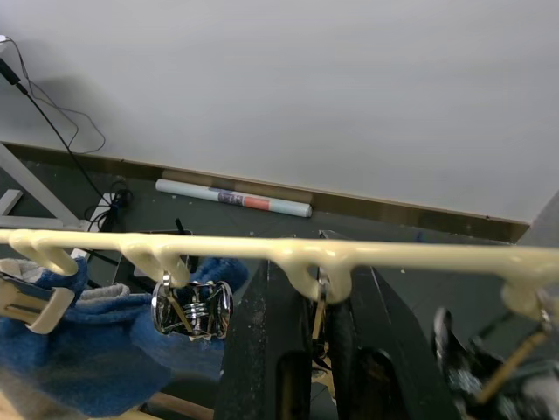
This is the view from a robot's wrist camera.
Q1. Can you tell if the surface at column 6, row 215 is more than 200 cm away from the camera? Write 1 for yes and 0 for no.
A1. 0

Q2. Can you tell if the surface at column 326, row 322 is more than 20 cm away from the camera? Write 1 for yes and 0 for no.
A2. 0

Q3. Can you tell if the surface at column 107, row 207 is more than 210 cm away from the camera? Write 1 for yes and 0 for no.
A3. 0

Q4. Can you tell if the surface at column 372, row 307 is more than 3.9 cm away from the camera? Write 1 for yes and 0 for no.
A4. 1

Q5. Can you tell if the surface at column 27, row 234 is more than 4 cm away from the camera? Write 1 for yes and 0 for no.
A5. 1

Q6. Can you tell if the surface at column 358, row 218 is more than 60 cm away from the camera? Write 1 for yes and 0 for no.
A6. 1

